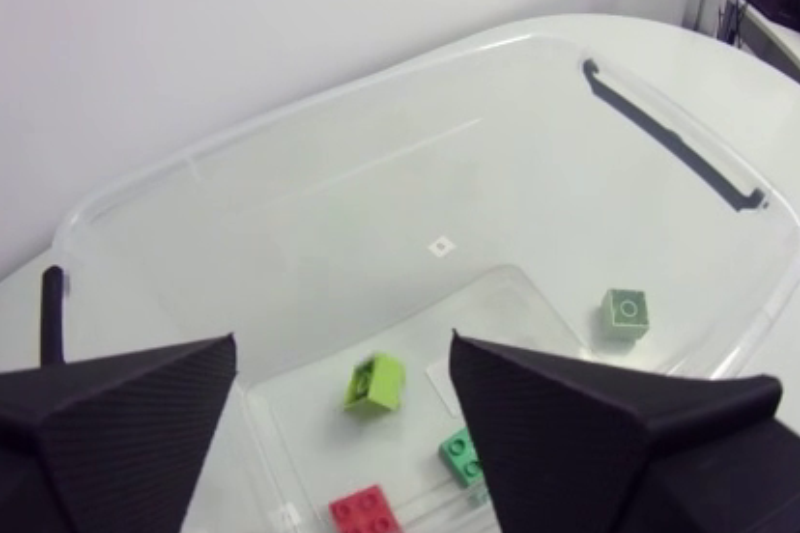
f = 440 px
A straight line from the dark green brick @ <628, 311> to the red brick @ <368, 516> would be 222mm long.
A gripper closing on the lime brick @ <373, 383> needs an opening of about 35mm.
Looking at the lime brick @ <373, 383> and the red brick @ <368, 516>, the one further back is the lime brick.
